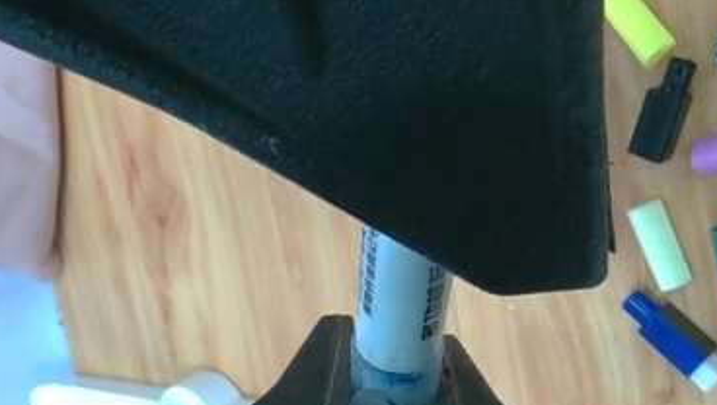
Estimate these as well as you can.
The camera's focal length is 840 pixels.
Can you estimate how far the thin white-barrelled marker pen at <402, 287> is from the spot at <388, 252>? Use a full sentence.
The Euclidean distance from the spot at <388, 252> to the thin white-barrelled marker pen at <402, 287> measures 0.2 inches.
From the camera, how far is the thin white-barrelled marker pen at <402, 287>? Use a full sentence.
Along the camera's viewing axis, the thin white-barrelled marker pen at <402, 287> is 4.0 inches out.
Guess how far the spot at <121, 217> is from the lens. Tell me briefly.
The depth of the spot at <121, 217> is 20.5 inches.
How far is the spot at <254, 67> from where the picture was taken? Use a full sentence.
Seen from the camera, the spot at <254, 67> lies at a depth of 2.8 inches.
In this picture, how far from the camera is the spot at <388, 252>? Use a full sentence.
From the viewpoint of this photo, the spot at <388, 252> is 3.9 inches away.
Checking: how far is the spot at <716, 267> from my camera right now? Tell me briefly.
The depth of the spot at <716, 267> is 11.0 inches.
depth of the spot at <669, 234>
Tell me briefly.
The depth of the spot at <669, 234> is 11.1 inches.
